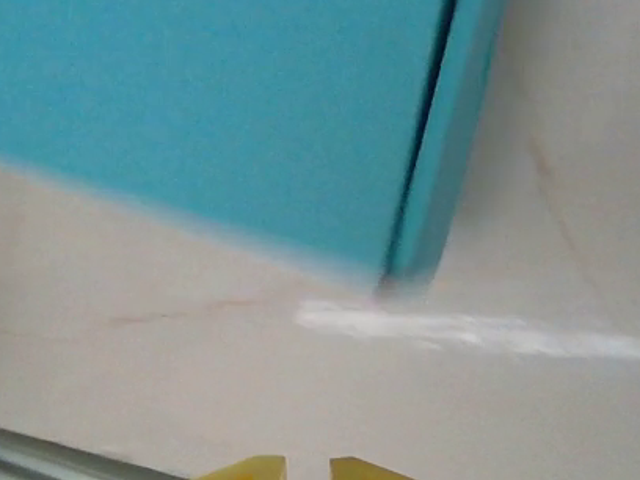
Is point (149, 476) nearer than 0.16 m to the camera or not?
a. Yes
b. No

b

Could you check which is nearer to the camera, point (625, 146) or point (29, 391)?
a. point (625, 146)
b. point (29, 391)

a

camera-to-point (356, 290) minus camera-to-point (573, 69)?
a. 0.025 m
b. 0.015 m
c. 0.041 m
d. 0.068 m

c

